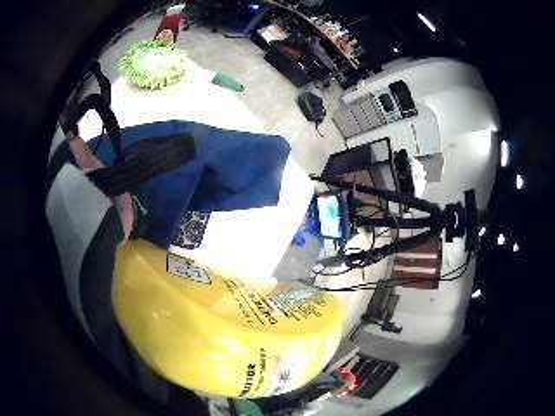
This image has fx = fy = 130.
Input: I'd like the distance from the camera to the surface at 273,149. No need to be exact. Write numbers in words.
Output: Twenty centimetres.
Input: Taking the surface at 370,153 as the closer one, how much farther is the surface at 295,125? No need to be exact. Write numbers in words.
Output: Fifteen centimetres.
Input: Check if the surface at 243,210 is closer to camera than the surface at 309,203. Reply YES or NO.
Output: YES.
Input: The surface at 222,103 — depth? No need to be exact. Write numbers in words.
Output: Twenty-four centimetres.
Input: I'd like to know the distance between the surface at 273,149 and the surface at 370,153. No need to be exact. Write numbers in words.
Output: One hundred seventeen centimetres.
Input: From this vantage point, how far off is the surface at 236,217? No need to be exact. Write numbers in words.
Output: Twenty-five centimetres.
